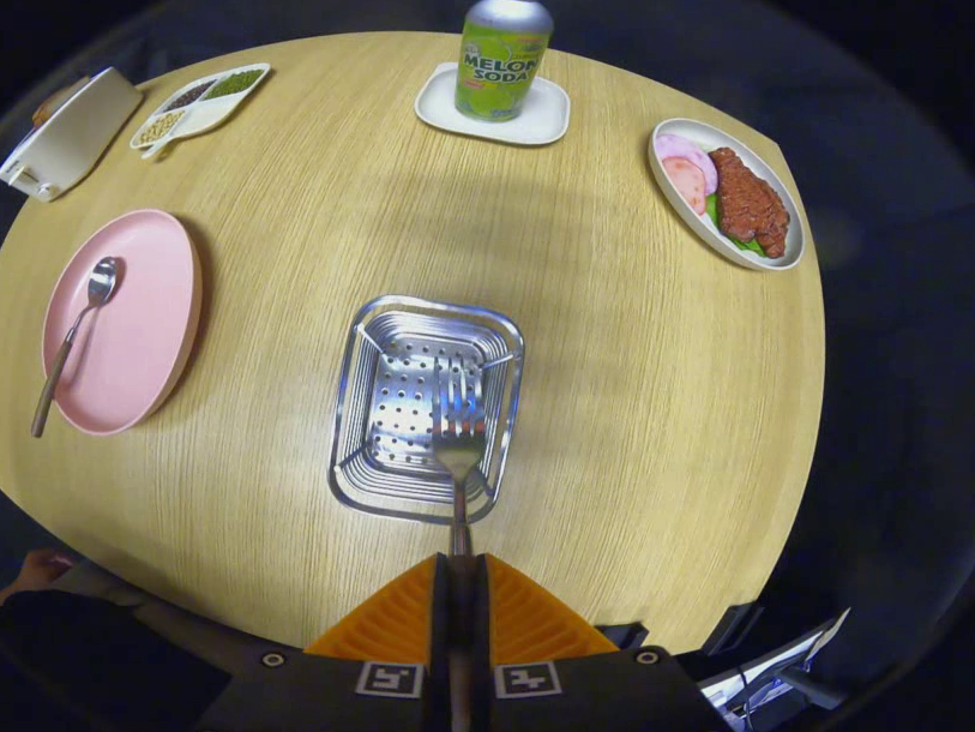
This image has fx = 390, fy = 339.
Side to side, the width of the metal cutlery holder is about 123 mm.
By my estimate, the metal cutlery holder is 259 mm from the camera.
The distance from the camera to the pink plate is 242 mm.
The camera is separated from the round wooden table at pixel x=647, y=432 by 277 mm.
